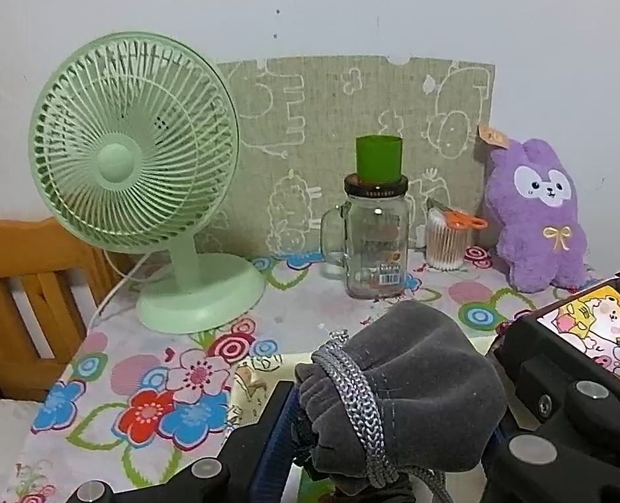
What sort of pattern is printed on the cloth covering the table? It has a colorful pattern of flowers, leaves and circles on a pale background.
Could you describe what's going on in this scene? A black gripper is holding a grey drawstring pouch in front of a table with a floral cover. On the table are a light green fan, a glass mug jar with a green object on its lid, a container of cotton swabs and a purple plush toy. Behind them, a beige sheet with white animal outlines stands against a pale wall, and part of a wooden chair shows on the left.
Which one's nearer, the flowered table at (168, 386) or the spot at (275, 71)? The flowered table at (168, 386).
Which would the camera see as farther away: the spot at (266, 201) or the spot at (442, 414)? The spot at (266, 201).
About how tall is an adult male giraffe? About 5 to 5.5 meters
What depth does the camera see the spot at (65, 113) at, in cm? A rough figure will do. 30 cm.
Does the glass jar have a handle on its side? Yes, it does.
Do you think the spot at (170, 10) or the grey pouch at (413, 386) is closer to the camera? The grey pouch at (413, 386).
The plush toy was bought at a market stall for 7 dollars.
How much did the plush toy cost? The plush toy cost 7 dollars.
